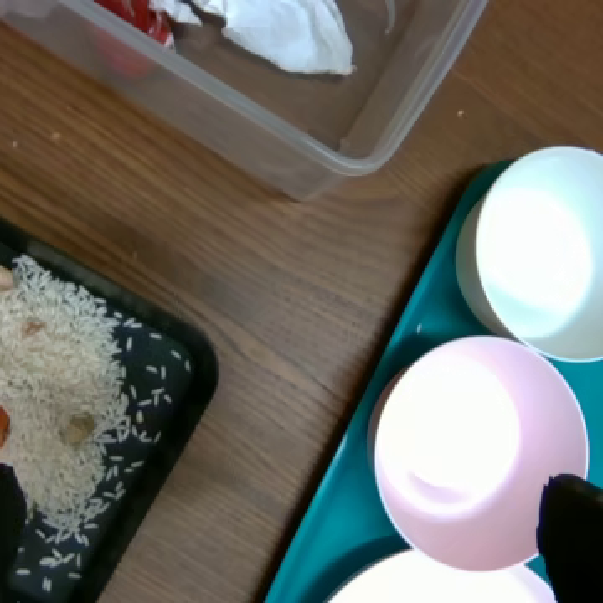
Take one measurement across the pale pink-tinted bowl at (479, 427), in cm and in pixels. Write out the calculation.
Physical size ≈ 12.1 cm
Edges: (415, 546), (536, 353)
Size in the image = √((536 − 415)² + (546 − 353)²) = 228 px
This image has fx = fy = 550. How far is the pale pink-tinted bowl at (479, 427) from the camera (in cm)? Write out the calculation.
Distance = focal length × physical size ÷ size in the image = 550 × 12.1 ÷ 228 = 29.2 cm
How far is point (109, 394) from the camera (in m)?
0.287
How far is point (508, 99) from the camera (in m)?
0.357
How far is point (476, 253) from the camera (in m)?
0.296
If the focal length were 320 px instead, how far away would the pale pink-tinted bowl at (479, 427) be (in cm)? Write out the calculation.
Distance = focal length × physical size ÷ size in the image = 320 × 12.1 ÷ 228 = 17.0 cm
